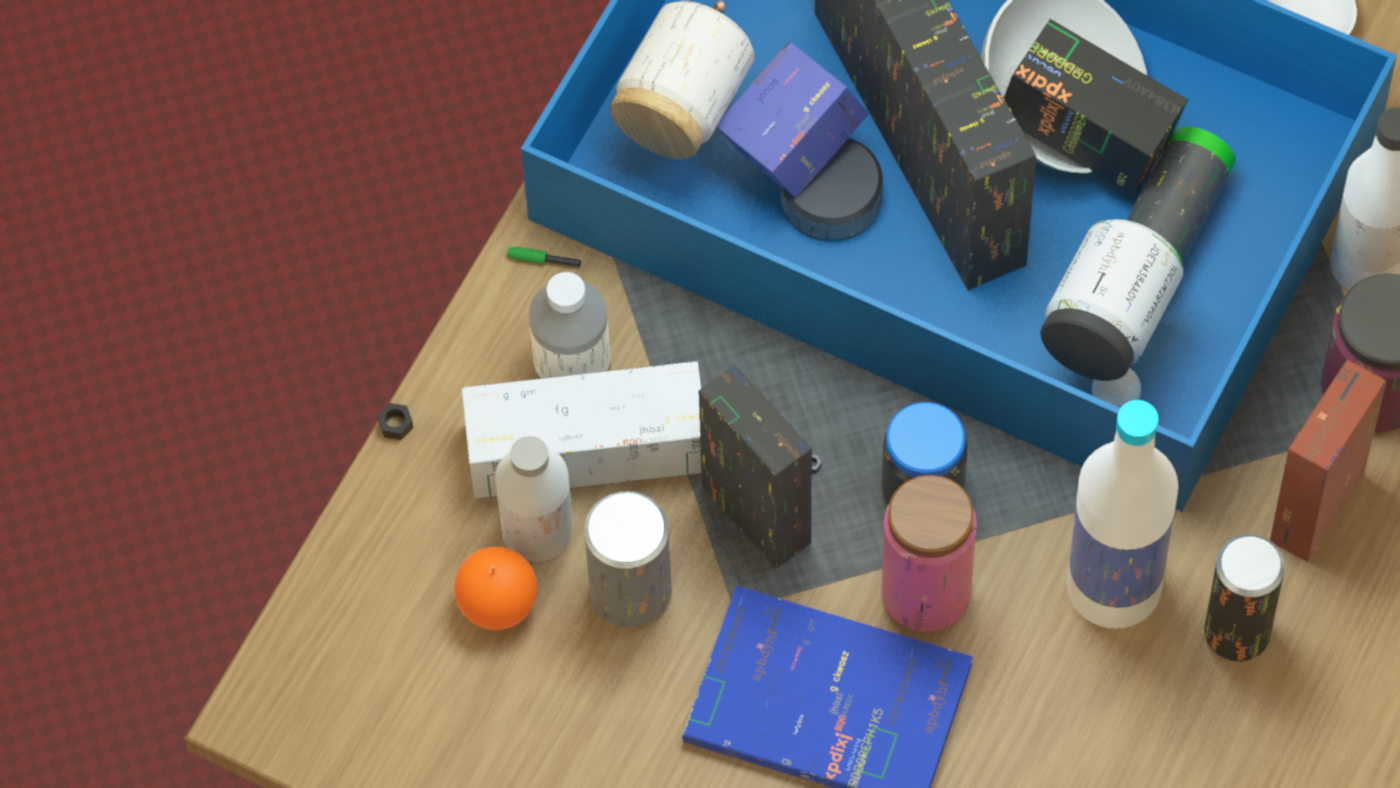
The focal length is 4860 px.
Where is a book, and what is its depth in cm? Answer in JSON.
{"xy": [825, 696], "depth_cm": 384.5}
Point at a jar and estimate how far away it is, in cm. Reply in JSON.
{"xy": [681, 79], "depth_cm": 394.5}
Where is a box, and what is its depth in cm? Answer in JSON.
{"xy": [1327, 460], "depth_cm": 376.0}
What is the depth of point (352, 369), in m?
4.800
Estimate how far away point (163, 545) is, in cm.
471.7
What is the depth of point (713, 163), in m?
4.079
